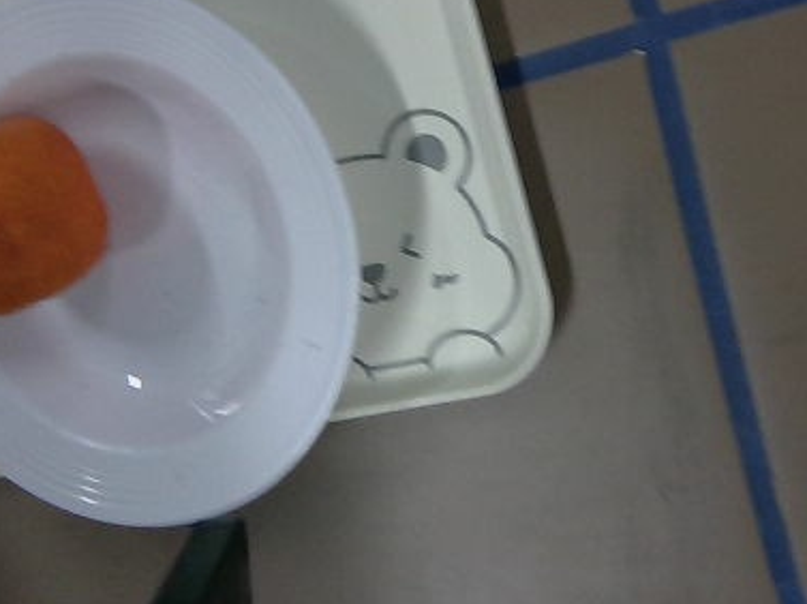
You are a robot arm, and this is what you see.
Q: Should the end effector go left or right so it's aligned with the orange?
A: left
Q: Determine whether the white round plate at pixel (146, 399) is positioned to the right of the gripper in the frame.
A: No.
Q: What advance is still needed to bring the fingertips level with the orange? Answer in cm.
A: 21.1
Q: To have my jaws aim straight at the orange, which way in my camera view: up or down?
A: up
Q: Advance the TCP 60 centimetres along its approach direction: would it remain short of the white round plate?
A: No.
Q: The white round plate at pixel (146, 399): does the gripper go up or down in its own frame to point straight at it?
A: down
